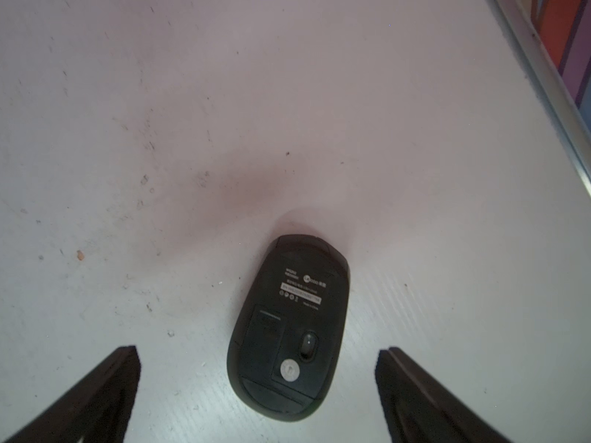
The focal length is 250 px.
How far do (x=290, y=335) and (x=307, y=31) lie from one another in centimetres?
18.1

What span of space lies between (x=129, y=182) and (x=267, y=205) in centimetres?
9.4

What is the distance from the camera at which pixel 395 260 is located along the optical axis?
0.178 metres

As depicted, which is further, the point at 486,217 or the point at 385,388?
the point at 486,217

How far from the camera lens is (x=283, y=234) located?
0.167 metres

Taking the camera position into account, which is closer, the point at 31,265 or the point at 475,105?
the point at 31,265

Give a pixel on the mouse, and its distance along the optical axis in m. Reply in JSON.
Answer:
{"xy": [288, 329], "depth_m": 0.139}

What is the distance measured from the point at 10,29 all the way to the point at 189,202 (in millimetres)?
161

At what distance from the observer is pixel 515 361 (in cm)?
19.0

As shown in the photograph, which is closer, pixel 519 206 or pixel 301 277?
pixel 301 277

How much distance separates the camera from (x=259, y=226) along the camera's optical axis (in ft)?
0.540

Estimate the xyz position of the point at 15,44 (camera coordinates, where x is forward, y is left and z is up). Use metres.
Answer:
(0.140, 0.187, 0.111)

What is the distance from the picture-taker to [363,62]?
174 millimetres

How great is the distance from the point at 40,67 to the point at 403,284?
0.915ft

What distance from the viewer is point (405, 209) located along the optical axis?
7.02 inches

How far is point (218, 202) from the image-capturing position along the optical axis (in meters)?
0.161

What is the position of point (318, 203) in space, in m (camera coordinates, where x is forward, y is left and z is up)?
(0.170, -0.014, 0.011)

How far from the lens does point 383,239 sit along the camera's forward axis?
17.6 cm
